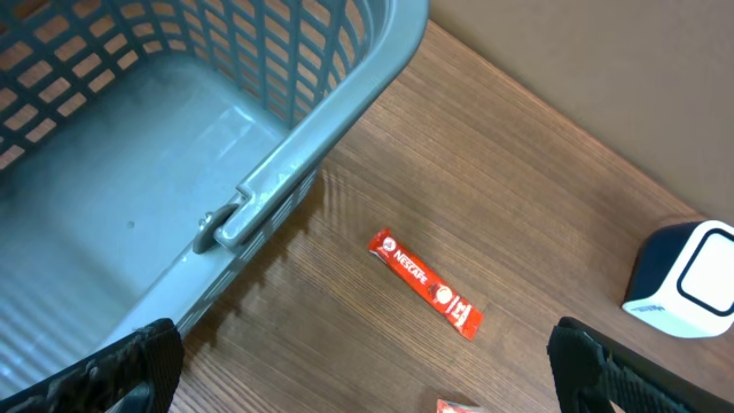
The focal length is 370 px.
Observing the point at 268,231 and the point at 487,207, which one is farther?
the point at 487,207

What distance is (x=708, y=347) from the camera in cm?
46.3

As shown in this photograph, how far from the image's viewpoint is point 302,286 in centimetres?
40.6

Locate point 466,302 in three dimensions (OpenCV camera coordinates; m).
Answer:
(0.111, 0.108, 0.423)

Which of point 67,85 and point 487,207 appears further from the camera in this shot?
point 487,207

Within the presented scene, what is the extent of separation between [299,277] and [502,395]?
25.9cm

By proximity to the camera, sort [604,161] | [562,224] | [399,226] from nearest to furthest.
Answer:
[399,226], [562,224], [604,161]

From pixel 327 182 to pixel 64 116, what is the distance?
26.9cm

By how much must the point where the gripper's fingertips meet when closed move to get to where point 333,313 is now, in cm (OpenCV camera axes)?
(-3.7, 8.1, 30.8)

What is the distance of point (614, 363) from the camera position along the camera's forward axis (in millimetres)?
71

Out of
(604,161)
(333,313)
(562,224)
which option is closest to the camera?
(333,313)

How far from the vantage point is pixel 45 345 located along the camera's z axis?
331 millimetres

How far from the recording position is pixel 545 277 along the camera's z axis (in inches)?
17.81

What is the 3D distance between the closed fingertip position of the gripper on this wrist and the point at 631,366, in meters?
0.057

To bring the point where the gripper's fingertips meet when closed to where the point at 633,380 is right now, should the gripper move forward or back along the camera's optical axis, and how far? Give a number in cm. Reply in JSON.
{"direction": "back", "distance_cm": 2.9}

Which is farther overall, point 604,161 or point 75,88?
point 604,161

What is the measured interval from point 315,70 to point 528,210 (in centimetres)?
32.2

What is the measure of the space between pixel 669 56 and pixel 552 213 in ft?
0.668

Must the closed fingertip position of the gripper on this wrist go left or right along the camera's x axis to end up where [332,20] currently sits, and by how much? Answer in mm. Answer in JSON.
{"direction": "left", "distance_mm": 23}

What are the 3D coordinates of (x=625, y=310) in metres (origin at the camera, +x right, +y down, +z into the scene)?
(0.319, 0.127, 0.457)

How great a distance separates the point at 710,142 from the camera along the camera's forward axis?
0.424 meters

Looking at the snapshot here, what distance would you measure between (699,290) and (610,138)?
0.213 meters

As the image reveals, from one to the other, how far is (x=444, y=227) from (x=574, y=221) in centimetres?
17.7

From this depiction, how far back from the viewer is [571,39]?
16.80 inches

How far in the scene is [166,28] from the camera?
376 millimetres

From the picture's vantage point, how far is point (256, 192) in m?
0.133

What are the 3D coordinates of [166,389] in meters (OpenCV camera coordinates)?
(-0.048, 0.044, 0.089)
